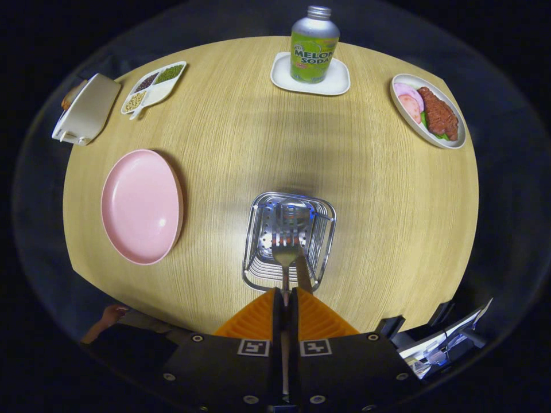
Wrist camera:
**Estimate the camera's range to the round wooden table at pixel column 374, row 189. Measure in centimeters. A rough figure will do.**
25

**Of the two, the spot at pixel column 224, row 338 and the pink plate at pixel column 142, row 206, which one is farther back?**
pink plate at pixel column 142, row 206

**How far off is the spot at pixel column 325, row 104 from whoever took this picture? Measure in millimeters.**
252

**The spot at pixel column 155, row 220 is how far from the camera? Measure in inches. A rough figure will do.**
10

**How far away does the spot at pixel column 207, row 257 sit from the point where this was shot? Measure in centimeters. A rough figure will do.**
27

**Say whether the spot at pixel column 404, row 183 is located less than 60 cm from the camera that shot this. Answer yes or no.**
yes

